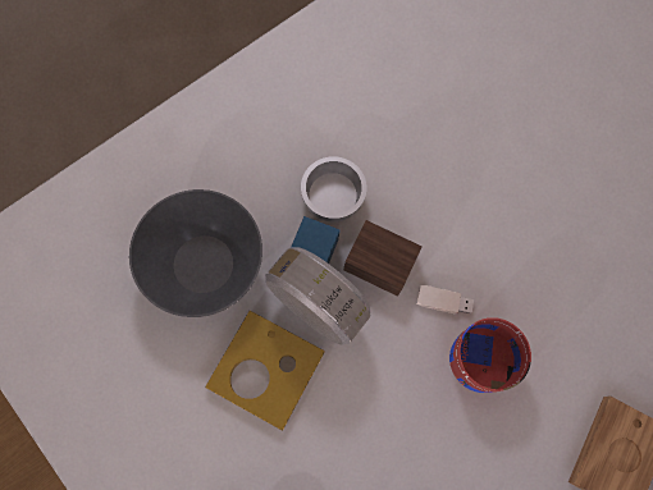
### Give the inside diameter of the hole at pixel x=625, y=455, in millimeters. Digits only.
26

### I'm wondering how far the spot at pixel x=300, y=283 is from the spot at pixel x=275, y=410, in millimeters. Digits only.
115

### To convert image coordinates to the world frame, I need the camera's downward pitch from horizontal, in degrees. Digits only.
74

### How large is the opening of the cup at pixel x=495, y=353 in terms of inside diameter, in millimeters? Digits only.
54

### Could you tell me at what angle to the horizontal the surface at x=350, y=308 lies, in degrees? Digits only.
43

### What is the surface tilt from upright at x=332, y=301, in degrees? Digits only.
69

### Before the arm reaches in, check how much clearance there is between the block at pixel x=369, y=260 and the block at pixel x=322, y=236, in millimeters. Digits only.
14

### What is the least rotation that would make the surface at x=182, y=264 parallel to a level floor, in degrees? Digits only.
0

